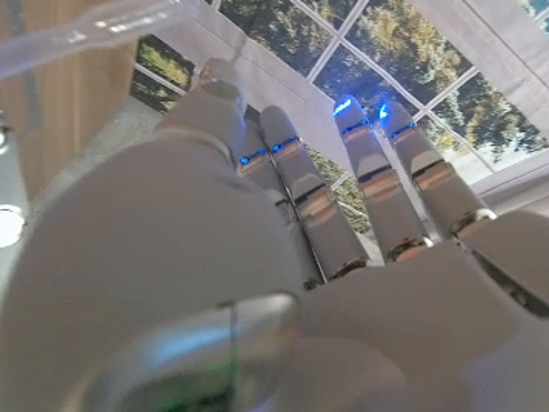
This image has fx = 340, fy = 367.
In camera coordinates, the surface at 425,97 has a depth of fifty-six centimetres.
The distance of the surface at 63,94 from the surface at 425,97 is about fifty-nine centimetres.
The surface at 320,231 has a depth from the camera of twelve centimetres.
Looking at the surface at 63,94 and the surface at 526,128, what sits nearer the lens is the surface at 526,128.
